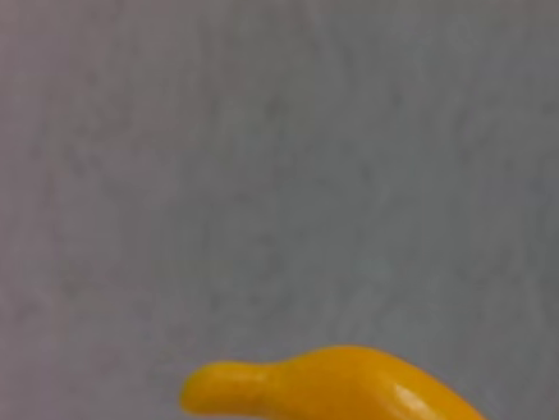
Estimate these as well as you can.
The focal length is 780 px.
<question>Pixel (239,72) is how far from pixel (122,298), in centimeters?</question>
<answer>18.0cm</answer>
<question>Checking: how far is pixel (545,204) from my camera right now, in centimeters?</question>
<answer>70.3cm</answer>
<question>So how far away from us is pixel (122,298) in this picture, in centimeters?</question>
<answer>55.6cm</answer>
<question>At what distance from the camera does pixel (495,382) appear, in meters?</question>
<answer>0.740m</answer>
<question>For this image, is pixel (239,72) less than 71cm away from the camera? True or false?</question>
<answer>true</answer>
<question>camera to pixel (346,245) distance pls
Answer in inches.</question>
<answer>24.6in</answer>
